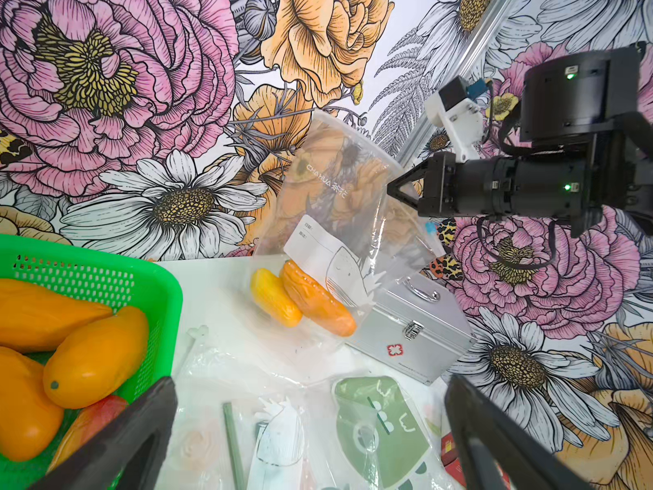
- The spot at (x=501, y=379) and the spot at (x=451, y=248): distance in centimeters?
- The 3D distance between the spot at (x=501, y=379) and the spot at (x=451, y=248) comes to 31.3 cm.
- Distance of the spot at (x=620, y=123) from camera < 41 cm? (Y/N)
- Y.
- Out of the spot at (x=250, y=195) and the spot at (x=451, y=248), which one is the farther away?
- Depth comparison of the spot at (x=250, y=195) and the spot at (x=451, y=248): the farther is the spot at (x=451, y=248).
